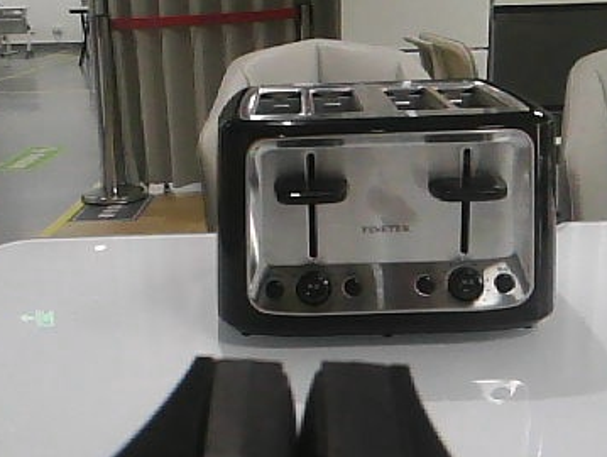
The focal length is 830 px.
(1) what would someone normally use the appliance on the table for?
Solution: it's used for toasting slices of bread.
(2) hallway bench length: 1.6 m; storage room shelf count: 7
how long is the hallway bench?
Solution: the hallway bench is 1.6 m long.
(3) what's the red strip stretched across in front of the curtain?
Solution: it's a barrier belt attached to a metal post.
(4) Quick one: point (411, 429) nearer the lens than the toaster at (384, 207)? (Y/N)
Solution: Y
(5) Which of the two, point (217, 379) or point (92, 412), is further from the camera?
Solution: point (92, 412)
(6) What depth does the camera see point (251, 165) at? A rough figure will do.
Solution: 611 mm
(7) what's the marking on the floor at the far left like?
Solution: a green patch with pale markings
